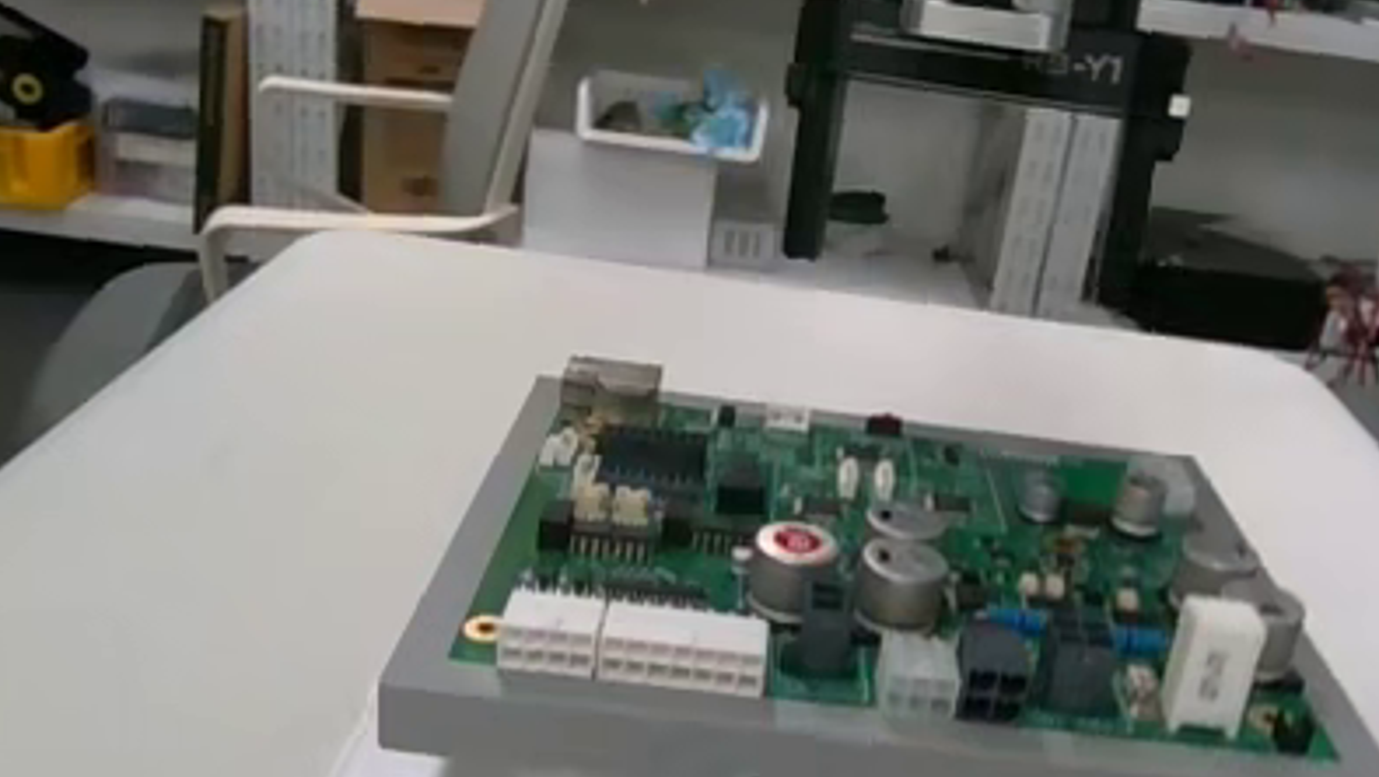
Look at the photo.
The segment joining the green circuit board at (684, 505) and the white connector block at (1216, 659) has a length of 129 mm.
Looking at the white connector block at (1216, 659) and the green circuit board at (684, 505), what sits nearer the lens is the white connector block.
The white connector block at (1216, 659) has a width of 16 mm.
